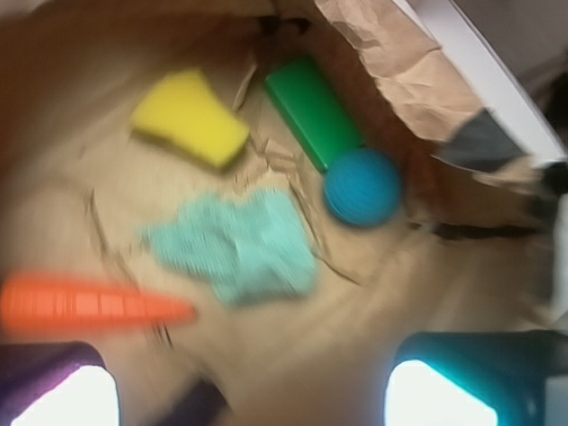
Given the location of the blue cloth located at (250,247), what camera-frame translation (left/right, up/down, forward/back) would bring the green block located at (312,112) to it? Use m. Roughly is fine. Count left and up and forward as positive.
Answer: [0.04, -0.07, -0.03]
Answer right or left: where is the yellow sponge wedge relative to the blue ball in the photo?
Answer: left
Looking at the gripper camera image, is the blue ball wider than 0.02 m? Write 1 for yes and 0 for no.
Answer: 1
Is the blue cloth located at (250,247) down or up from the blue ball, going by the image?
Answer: down
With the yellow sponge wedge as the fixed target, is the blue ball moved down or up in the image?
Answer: up
